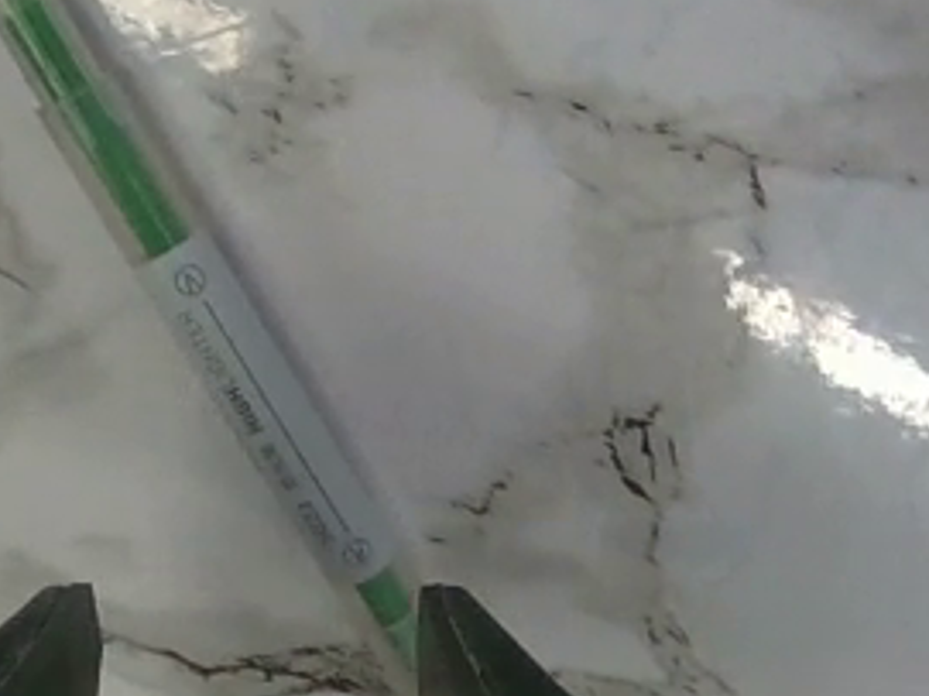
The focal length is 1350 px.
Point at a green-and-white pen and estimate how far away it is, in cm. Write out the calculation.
Pixel: (179, 269)
Edges: (151, 291), (226, 249)
Apparent size = √((226 − 151)² + (291 − 249)²) = 86 px
Physical size ≈ 1.1 cm
Distance = focal length × physical size ÷ apparent size = 1350 × 1.1 ÷ 86 = 17.3 cm
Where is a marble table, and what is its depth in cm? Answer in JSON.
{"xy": [917, 29], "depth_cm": 13.7}
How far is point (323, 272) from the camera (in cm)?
16.0
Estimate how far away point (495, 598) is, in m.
0.178
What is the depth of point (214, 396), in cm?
17.0
